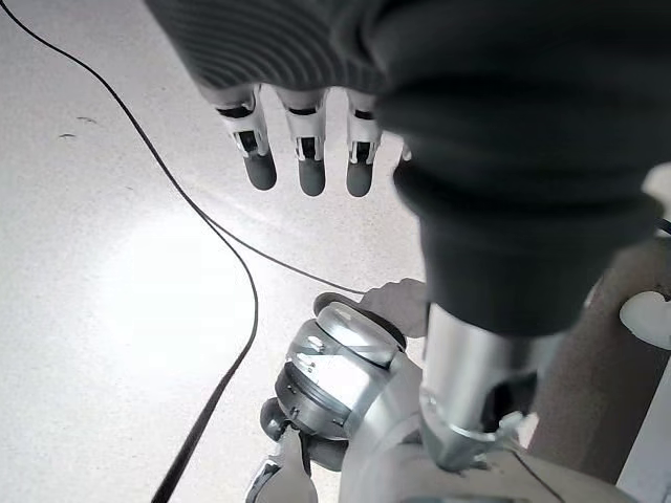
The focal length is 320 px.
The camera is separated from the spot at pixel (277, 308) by 64 centimetres.
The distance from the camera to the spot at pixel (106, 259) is 63 centimetres.
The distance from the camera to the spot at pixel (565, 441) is 67 centimetres.
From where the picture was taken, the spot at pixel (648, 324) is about 63 centimetres away.
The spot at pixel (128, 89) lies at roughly 63 centimetres from the camera.
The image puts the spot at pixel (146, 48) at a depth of 64 centimetres.
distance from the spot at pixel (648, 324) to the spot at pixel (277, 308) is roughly 73 centimetres
